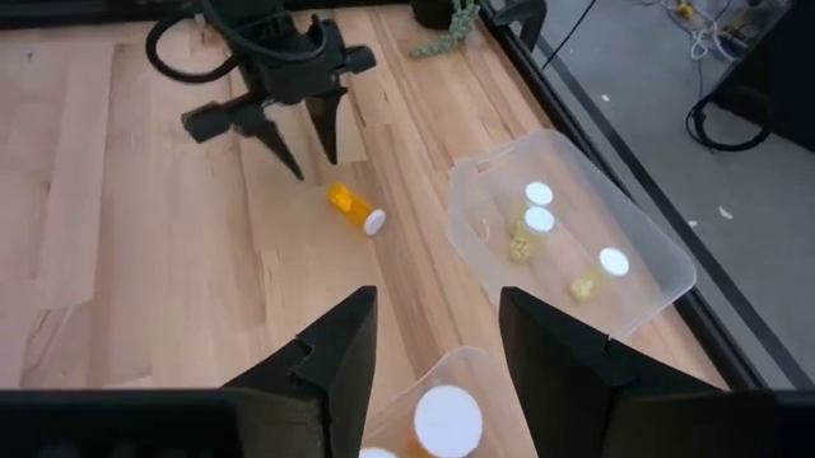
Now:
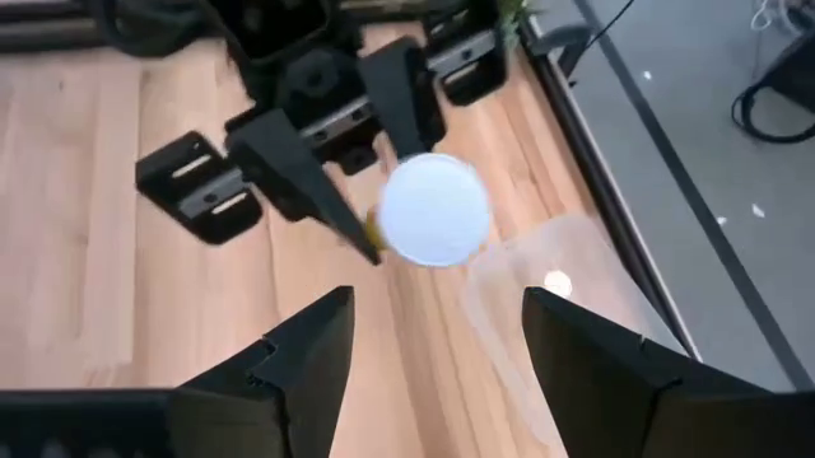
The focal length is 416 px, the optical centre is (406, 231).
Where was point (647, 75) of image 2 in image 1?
[605, 98]
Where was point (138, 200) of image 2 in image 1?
[106, 151]
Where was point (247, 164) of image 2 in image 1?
moved
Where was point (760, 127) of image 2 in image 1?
[714, 138]
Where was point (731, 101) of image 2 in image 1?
[684, 117]
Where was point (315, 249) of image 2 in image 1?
[291, 189]
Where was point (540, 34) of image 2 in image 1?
[499, 9]
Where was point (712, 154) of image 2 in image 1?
[674, 164]
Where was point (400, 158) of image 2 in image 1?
out of view
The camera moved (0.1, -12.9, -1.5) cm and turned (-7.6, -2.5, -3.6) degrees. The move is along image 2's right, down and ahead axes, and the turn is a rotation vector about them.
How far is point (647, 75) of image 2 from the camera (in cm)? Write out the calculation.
In image 1: (605, 98)
Lens distortion: small
Without the rotation = (605, 98) rotated by (7.6, 2.5, 3.6) degrees = (650, 45)
Parallax in y = 45 − 75 = -30 px
Pixels from centre = 45 − 231 = -186 px
Depth = (focal length × move down − pixels from centre × move ahead) ÷ parallax = (416 × (-12.9) − (-186) × (-1.5)) ÷ (-30) = (-5366.4 − 279) ÷ (-30) = -5645.4 ÷ (-30) = 188.2 cm
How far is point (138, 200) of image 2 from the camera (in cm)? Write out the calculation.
In image 1: (106, 151)
Lens distortion: small
Without the rotation = (106, 151) rotated by (7.6, 2.5, 3.6) degrees = (130, 77)
Parallax in y = 77 − 200 = -123 px
Pixels from centre = 77 − 231 = -154 px
Depth = (focal length × move down − pixels from centre × move ahead) ÷ parallax = (416 × (-12.9) − (-154) × (-1.5)) ÷ (-123) = (-5366.4 − 231) ÷ (-123) = -5597.4 ÷ (-123) = 45.5 cm
